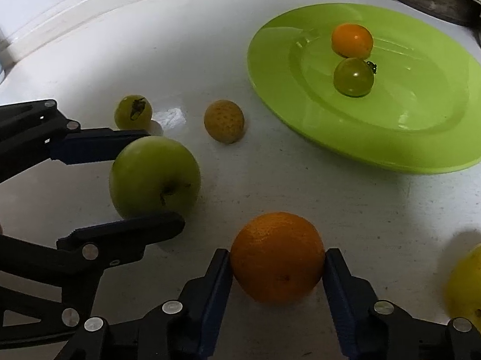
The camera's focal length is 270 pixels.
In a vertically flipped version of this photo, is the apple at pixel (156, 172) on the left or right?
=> left
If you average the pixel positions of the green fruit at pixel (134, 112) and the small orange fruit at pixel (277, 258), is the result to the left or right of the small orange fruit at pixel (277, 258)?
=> left
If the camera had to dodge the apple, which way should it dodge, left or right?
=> right
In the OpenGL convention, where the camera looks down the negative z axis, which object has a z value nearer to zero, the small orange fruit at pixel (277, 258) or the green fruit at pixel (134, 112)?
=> the small orange fruit
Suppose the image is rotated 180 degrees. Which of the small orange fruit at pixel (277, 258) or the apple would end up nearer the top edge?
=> the small orange fruit
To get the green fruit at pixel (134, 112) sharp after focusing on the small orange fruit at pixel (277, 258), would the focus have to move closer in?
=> no
